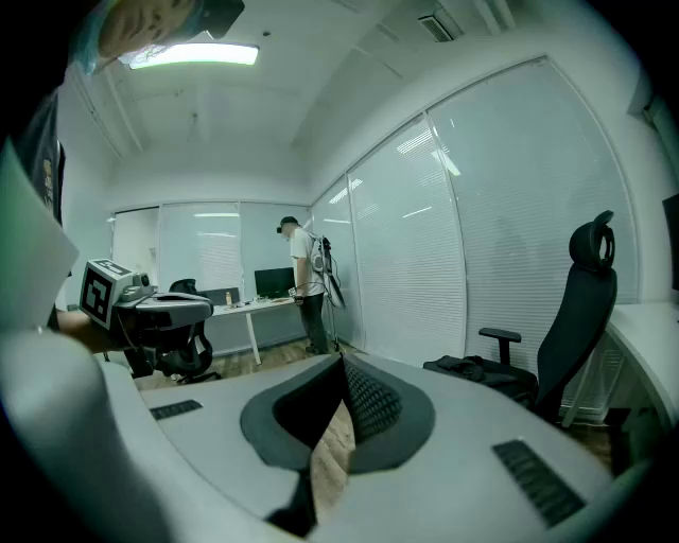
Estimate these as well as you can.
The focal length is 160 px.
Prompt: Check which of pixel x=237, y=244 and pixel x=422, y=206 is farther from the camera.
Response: Pixel x=237, y=244.

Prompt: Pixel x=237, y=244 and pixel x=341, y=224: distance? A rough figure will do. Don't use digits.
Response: One hundred eighty-two centimetres.

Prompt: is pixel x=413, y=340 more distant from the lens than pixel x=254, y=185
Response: No.

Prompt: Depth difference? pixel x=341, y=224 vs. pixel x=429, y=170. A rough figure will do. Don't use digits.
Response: One hundred thirteen centimetres.

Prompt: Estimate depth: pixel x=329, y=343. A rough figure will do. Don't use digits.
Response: Two hundred fifty-one centimetres.

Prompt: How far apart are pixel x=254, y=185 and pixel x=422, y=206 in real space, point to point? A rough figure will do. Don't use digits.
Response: Two hundred ninety-three centimetres.

